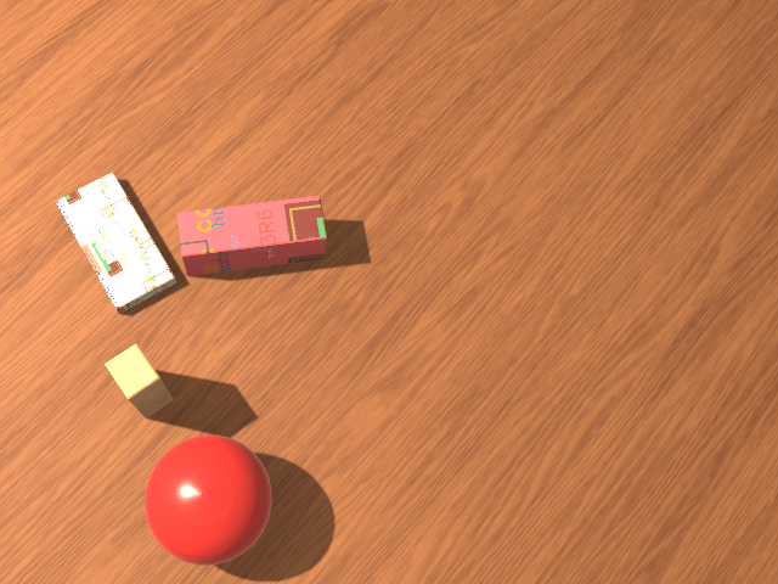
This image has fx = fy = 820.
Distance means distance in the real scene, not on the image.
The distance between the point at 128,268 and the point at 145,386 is 0.101 metres.
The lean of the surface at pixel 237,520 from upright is 53 degrees.
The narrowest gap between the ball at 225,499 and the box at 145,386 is 0.028 metres.
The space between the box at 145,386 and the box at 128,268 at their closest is 0.040 metres.
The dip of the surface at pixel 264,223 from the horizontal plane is 0 degrees.
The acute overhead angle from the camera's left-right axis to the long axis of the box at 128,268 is 57 degrees.
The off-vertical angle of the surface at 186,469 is 60 degrees.
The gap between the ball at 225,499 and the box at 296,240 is 0.102 metres.
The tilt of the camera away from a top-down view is 19 degrees.
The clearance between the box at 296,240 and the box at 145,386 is 0.061 metres.
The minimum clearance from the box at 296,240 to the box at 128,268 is 0.008 metres.
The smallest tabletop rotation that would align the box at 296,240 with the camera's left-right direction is 10 degrees.
